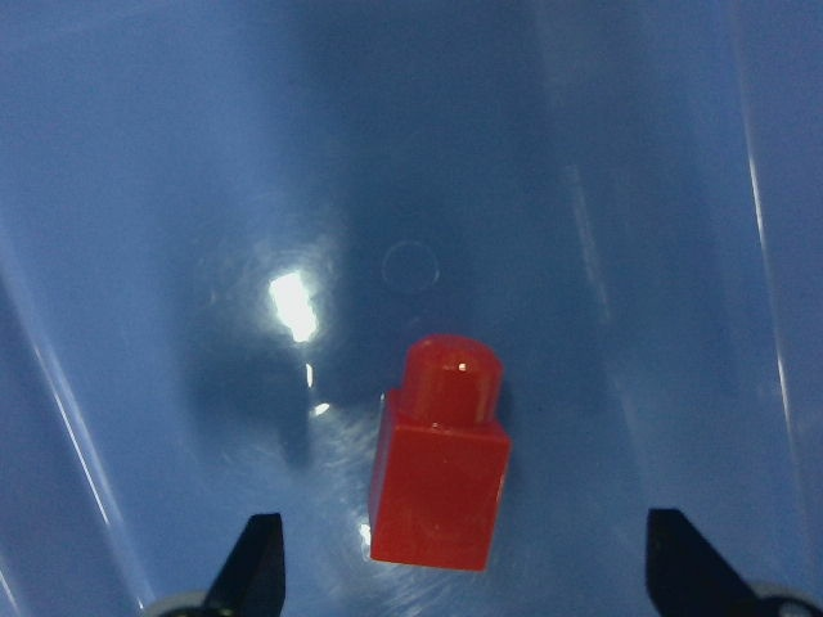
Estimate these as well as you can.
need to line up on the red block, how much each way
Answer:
Go 0.5 centimetres left and 2.4 centimetres up.
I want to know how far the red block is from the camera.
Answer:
It's roughly 14.9 centimetres from the lens.
